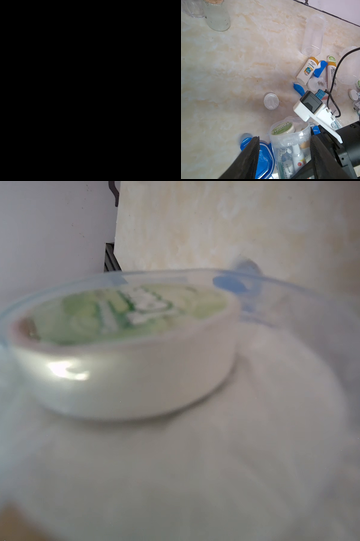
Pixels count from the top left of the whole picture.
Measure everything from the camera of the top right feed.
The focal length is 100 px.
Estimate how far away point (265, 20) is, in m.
0.390
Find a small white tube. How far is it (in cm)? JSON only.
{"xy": [297, 156], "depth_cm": 15.8}
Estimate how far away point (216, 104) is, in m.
0.253
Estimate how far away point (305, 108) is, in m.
0.174
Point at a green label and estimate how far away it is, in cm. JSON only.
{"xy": [282, 127], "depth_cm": 17.9}
